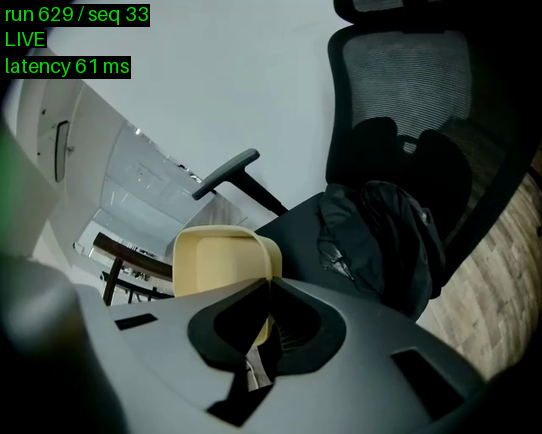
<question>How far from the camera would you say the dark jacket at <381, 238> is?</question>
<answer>21.8 centimeters</answer>
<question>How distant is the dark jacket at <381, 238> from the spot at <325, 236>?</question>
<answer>15.5 centimeters</answer>
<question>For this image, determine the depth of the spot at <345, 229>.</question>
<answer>30.4 centimeters</answer>
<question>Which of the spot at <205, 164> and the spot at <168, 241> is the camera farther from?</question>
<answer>the spot at <168, 241></answer>
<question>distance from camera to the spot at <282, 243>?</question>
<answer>44.5 centimeters</answer>
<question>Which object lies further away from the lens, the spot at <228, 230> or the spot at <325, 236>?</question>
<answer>the spot at <325, 236></answer>
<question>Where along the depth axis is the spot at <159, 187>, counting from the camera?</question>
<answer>219.0 centimeters</answer>
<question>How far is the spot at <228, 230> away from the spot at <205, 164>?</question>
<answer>44.0 centimeters</answer>
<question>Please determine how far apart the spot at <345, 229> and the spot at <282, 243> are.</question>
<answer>21.7 centimeters</answer>
